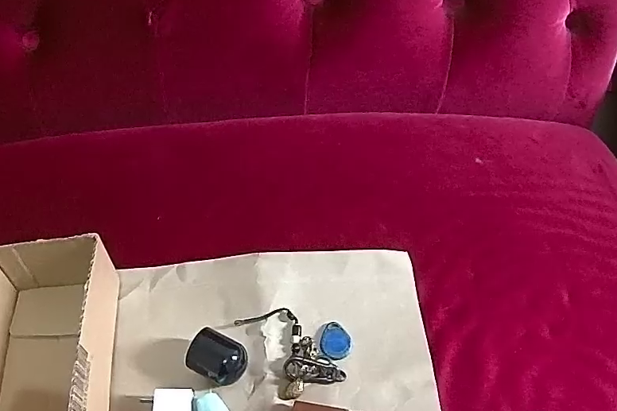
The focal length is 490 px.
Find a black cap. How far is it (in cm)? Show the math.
Position in the image: (215, 354)
Endpoints: (191, 342), (244, 373)
Span in the image = √((244 - 191)² + (373 - 342)²) = 61 px
True span ≈ 4.7 cm
Distance from the camera = focal length × true span / span in the image = 490 × 4.7 / 61 = 37.8 cm
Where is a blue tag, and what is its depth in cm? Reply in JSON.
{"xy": [336, 341], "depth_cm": 40.7}
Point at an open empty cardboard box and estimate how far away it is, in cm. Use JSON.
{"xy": [31, 362], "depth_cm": 37.9}
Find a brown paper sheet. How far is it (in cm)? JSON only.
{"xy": [357, 299], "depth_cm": 42.8}
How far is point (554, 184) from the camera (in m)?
0.529
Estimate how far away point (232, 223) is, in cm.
47.6
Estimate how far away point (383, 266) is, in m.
0.442
